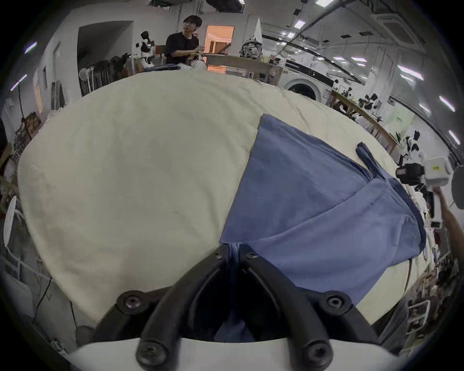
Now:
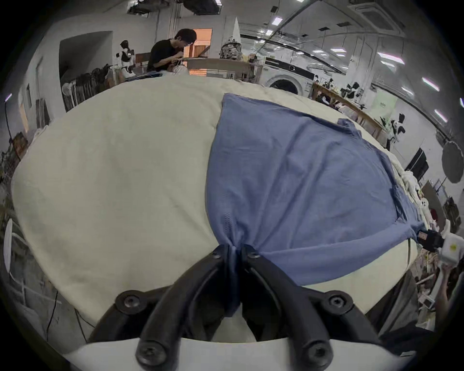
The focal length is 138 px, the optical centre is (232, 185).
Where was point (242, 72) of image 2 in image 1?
[261, 72]
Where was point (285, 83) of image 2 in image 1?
[304, 88]
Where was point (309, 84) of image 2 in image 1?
[328, 91]
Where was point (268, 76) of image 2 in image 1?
[287, 79]
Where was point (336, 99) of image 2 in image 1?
[353, 109]
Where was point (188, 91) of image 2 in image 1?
[204, 88]
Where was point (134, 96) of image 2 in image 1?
[149, 89]
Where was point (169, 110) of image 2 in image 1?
[182, 107]
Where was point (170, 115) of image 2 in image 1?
[182, 112]
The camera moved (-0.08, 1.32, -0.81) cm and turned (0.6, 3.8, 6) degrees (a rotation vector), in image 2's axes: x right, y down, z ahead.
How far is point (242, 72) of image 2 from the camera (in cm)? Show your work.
Same point in image 1: (261, 72)
Lens distortion: too large to triangulate
Depth by eye ≈ 125.4 cm
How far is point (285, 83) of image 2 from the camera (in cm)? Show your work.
Same point in image 1: (304, 88)
Lens distortion: too large to triangulate
Depth by eye ≈ 118.4 cm
